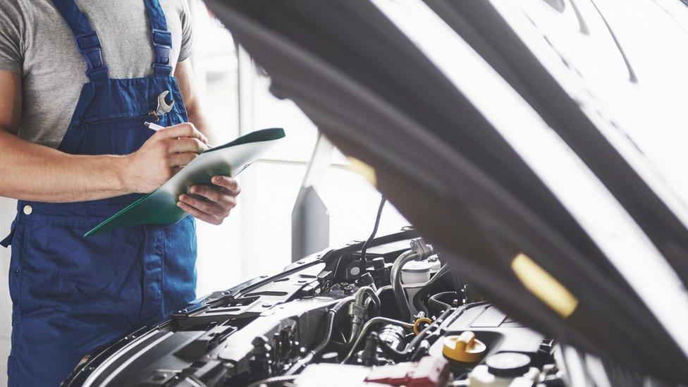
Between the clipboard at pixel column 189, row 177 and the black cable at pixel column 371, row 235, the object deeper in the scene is the black cable.
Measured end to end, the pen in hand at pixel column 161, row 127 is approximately 0.13 meters.
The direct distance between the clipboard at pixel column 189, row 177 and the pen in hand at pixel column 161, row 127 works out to 0.15 meters.
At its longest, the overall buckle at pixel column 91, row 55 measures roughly 0.08 meters.
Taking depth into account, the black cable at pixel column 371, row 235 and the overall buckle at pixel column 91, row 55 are 0.66 meters apart.
